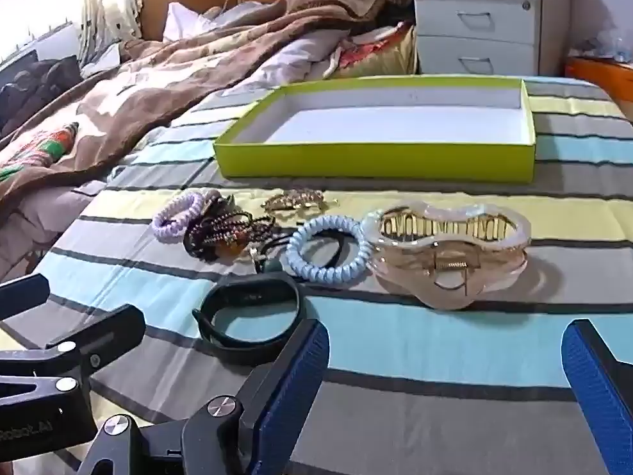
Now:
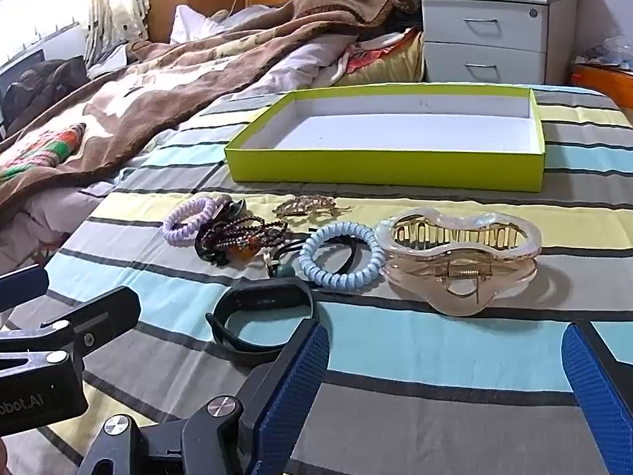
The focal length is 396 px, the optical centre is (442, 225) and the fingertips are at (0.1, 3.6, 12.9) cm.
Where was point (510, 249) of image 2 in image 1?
[498, 241]
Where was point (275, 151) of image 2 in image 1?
[265, 146]
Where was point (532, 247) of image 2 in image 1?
[521, 238]
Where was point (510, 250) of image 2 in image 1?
[499, 242]
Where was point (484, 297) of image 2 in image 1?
[472, 290]
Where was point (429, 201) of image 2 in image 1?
[418, 193]
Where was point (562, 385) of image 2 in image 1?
[554, 381]
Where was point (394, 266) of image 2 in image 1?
[381, 260]
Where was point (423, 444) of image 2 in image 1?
[411, 440]
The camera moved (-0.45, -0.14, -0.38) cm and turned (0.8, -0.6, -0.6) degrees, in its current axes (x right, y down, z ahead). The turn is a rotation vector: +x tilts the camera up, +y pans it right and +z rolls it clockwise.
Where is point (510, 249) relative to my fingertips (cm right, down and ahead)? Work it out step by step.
In image 1: (498, 241)
Lens distortion: small
Corrected for the turn = (498, 241) rotated by (-0.8, 0.6, 0.6) degrees = (502, 247)
Shift in x = 502 - 510 = -8 px, too small to triangulate
Depth ≈ 20.5 cm
Right of the camera = (x - centre x) · depth / focal length = (510 - 442) · 20.5 / 396 = 3.5 cm
Down from the camera = (y - centre y) · depth / focal length = (249 - 225) · 20.5 / 396 = 1.2 cm
From the fingertips = (right, down, depth) - fingertips = (3.5, 1.2, 20.5) - (0.1, 3.6, 12.9) = (3.4, -2.4, 7.6) cm
Between the fingers? no
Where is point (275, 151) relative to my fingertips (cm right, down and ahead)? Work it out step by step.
In image 1: (265, 146)
Lens distortion: too large to triangulate
Depth ≈ 30.3 cm
Right of the camera ≈ -13.8 cm
Down from the camera ≈ -6.1 cm
From the fingertips = (right, down, depth) - fingertips = (-13.8, -6.1, 30.3) - (0.1, 3.6, 12.9) = (-13.9, -9.7, 17.4) cm
Between the fingers? no
